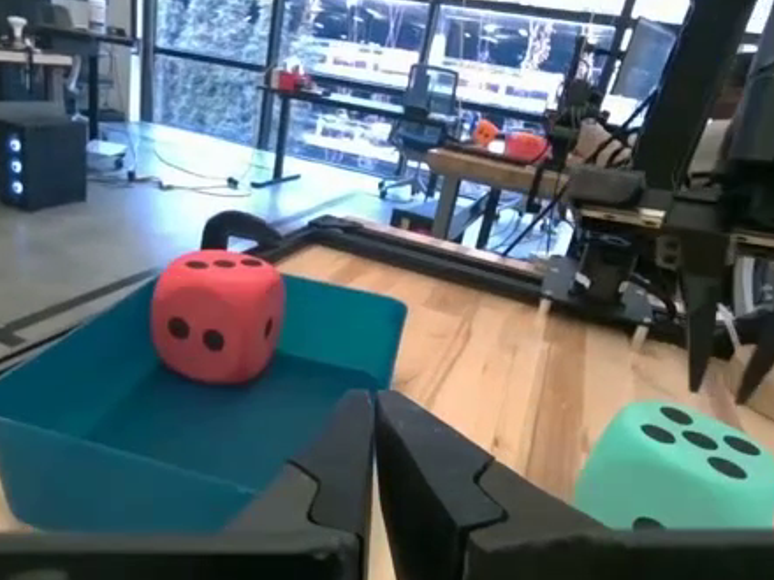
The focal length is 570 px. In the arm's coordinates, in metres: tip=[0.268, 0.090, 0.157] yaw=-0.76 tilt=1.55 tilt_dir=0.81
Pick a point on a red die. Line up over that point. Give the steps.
Red die: at (219, 292)
Where the gripper would land: below the picture
Offset right in the picture ≈ -0.072 m
Offset up in the picture ≈ 0.274 m
Picture right, in the arm's axes = (cos(yaw), sin(yaw)) = (cos(-0.76), sin(-0.76)) = (0.725, -0.689)
Picture up, in the arm's axes = (-sin(yaw), cos(yaw)) = (0.689, 0.725)
Move = offset right · picture right + offset up · picture up = -0.072 · (0.725, -0.689) + 0.274 · (0.689, 0.725) = (0.137, 0.248) m
New position = tip + move = (0.268, 0.090) + (0.137, 0.248) = (0.405, 0.338) m
Distance to move = √(0.137² + 0.248²) = 0.283 m
Lined up before the move (within 0.02 m)? 0.283 ≥ 0.02, so no
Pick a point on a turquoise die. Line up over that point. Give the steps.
Turquoise die: at (679, 473)
Where the gripper would land: below the picture
Offset right in the picture ≈ 0.180 m
Offset up in the picture ≈ 0.135 m
Picture right, in the arm's axes = (cos(yaw), sin(yaw)) = (cos(-0.76), sin(-0.76)) = (0.725, -0.689)
Picture up, in the arm's axes = (-sin(yaw), cos(yaw)) = (0.689, 0.725)
Move = offset right · picture right + offset up · picture up = 0.180 · (0.725, -0.689) + 0.135 · (0.689, 0.725) = (0.224, -0.026) m
New position = tip + move = (0.268, 0.090) + (0.224, -0.026) = (0.492, 0.064) m
Distance to move = √(0.224² + (-0.026)²) = 0.226 m
Lined up before the move (within 0.02 m)? 0.226 ≥ 0.02, so no
